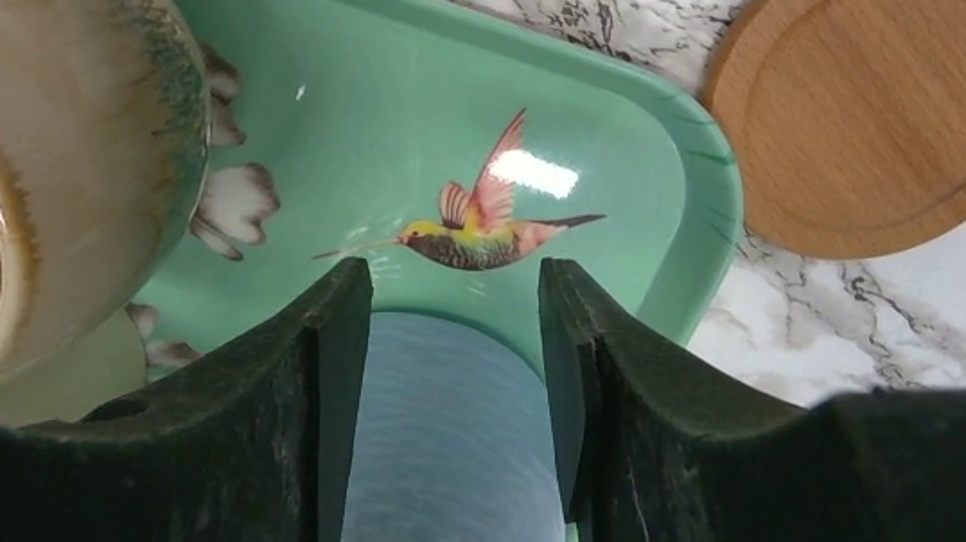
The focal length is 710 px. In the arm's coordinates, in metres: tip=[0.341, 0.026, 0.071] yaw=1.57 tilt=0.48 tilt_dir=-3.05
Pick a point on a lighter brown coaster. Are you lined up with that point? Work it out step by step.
Lighter brown coaster: at (884, 81)
Going straight down, the gripper lands at: (467, 170)
Offset right in the picture ≈ 0.108 m
Offset up in the picture ≈ 0.029 m
Picture right, in the arm's axes = (cos(yaw), sin(yaw)) = (cos(1.57), sin(1.57)) = (0.001, 1.000)
Picture up, in the arm's axes = (-sin(yaw), cos(yaw)) = (-1.000, 0.001)
Move = offset right * picture right + offset up * picture up = 0.108 * (0.001, 1.000) + 0.029 * (-1.000, 0.001) = (-0.029, 0.108) m
New position = tip + move = (0.341, 0.026) + (-0.029, 0.108) = (0.312, 0.134) m
Length of the move = sqrt((-0.029)^2 + 0.108^2) = 0.112 m
Lined up (within 0.02 m)? 0.112 >= 0.02, so no
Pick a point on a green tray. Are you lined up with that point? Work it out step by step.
Green tray: at (381, 90)
Going straight down, the gripper lands at: (467, 170)
Offset right in the picture ≈ -0.023 m
Offset up in the picture ≈ 0.023 m
Picture right, in the arm's axes = (cos(yaw), sin(yaw)) = (cos(1.57), sin(1.57)) = (0.001, 1.000)
Picture up, in the arm's axes = (-sin(yaw), cos(yaw)) = (-1.000, 0.001)
Move = offset right * picture right + offset up * picture up = -0.023 * (0.001, 1.000) + 0.023 * (-1.000, 0.001) = (-0.023, -0.023) m
New position = tip + move = (0.341, 0.026) + (-0.023, -0.023) = (0.318, 0.003) m
Length of the move = sqrt((-0.023)^2 + (-0.023)^2) = 0.033 m
Lined up (within 0.02 m)? 0.033 >= 0.02, so no
